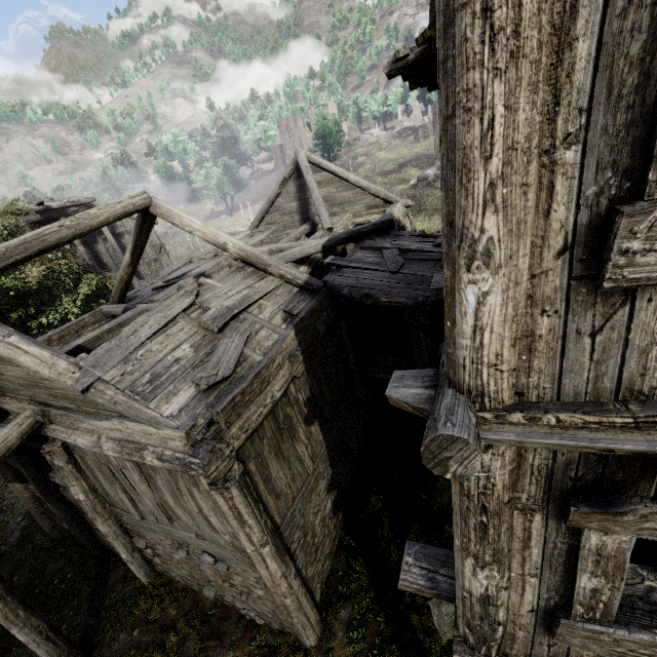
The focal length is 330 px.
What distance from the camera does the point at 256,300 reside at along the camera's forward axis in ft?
24.1

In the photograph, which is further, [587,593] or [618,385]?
[587,593]

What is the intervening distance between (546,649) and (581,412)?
2.51 metres

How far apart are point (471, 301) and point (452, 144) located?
0.71m

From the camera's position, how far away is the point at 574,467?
6.22ft

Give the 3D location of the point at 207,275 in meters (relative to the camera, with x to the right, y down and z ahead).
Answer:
(-4.85, -2.13, 13.21)

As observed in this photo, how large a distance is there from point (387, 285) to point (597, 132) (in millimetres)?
7009

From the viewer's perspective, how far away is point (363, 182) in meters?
15.3

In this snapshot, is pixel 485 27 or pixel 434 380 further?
pixel 434 380

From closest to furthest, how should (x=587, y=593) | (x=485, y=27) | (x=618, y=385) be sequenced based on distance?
(x=485, y=27) < (x=618, y=385) < (x=587, y=593)

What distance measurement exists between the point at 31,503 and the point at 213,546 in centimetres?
828

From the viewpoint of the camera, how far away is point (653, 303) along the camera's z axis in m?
1.40

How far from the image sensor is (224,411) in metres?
5.20

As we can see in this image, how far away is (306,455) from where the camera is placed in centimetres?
702

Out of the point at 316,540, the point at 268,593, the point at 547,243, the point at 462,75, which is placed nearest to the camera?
the point at 462,75

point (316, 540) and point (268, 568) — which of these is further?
point (316, 540)

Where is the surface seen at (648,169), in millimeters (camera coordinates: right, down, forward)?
(1152, -571, 1184)

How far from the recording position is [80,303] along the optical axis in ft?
57.6

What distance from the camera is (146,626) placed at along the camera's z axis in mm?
8023

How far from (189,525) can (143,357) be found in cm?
340

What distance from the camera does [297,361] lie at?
22.5ft

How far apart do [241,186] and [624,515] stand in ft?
218

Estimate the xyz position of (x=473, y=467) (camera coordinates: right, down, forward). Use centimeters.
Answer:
(76, 73, 171)
